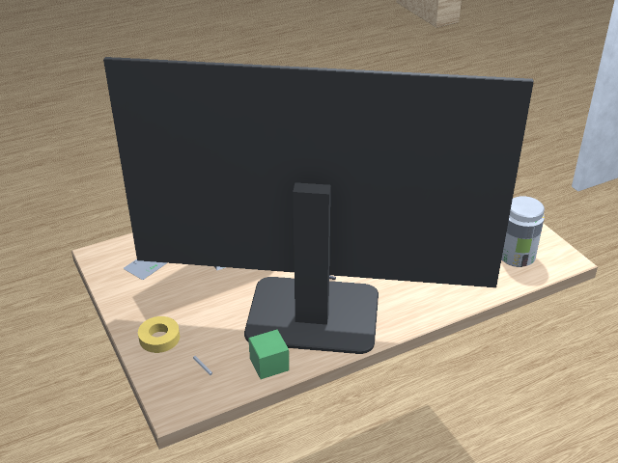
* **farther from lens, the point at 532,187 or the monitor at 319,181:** The point at 532,187
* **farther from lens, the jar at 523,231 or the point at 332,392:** The point at 332,392
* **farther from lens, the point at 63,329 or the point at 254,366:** The point at 63,329
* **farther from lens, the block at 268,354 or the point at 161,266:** The point at 161,266
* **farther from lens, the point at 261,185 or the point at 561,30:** The point at 561,30
